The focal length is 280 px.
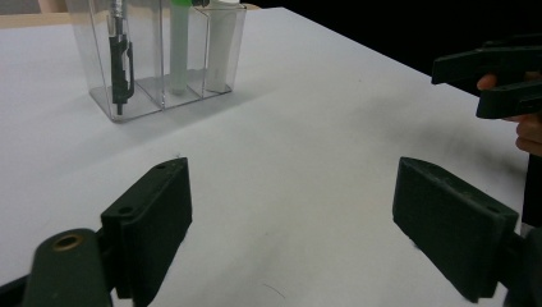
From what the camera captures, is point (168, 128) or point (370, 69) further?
point (370, 69)

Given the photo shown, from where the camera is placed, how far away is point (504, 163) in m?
0.318

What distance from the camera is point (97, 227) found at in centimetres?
15.8

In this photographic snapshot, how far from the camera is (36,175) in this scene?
0.174 m

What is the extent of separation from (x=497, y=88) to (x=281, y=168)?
16.4cm

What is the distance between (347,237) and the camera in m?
0.192

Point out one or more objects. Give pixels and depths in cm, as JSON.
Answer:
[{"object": "organizer", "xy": [101, 60], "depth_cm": 18.8}]

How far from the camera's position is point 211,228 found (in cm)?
17.4

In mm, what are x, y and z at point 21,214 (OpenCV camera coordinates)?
(-140, 34, 154)

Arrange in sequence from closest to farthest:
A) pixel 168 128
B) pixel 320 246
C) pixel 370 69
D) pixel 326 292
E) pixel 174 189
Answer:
1. pixel 174 189
2. pixel 326 292
3. pixel 320 246
4. pixel 168 128
5. pixel 370 69

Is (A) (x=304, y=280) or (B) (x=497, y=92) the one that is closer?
(A) (x=304, y=280)

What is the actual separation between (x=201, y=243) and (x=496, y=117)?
22.2 centimetres

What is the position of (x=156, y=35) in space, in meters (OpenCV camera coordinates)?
(-0.084, -0.087, 0.202)

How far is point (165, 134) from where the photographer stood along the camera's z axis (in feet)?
0.751

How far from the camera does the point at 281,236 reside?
18.1 centimetres

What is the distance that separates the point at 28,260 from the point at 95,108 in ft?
0.450

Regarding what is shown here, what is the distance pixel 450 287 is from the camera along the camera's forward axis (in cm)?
18.0

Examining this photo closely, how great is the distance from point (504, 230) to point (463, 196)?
0.012 m
